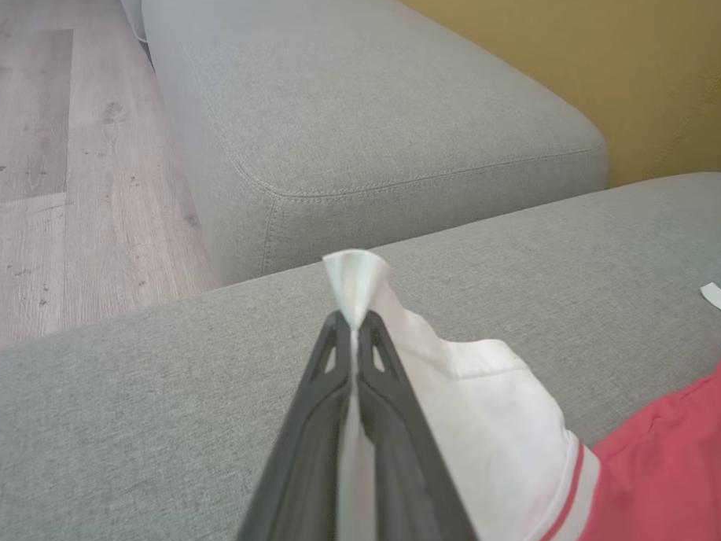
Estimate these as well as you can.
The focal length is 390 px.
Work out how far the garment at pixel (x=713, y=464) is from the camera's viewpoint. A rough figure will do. About 17 centimetres
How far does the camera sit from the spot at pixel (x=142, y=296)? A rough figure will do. About 67 centimetres
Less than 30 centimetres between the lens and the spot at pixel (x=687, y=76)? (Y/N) N
